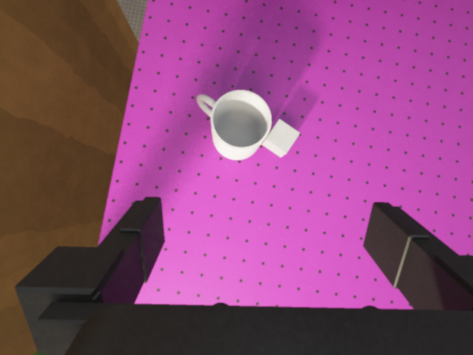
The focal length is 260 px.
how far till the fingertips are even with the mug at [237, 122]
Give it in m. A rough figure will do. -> 0.35 m
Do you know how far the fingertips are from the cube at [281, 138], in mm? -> 312 mm
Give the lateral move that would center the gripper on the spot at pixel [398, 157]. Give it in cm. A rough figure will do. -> right: 28 cm
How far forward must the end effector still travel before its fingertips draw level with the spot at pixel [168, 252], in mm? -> 250 mm
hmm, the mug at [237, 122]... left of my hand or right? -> left
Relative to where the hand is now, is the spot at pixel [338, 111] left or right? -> right
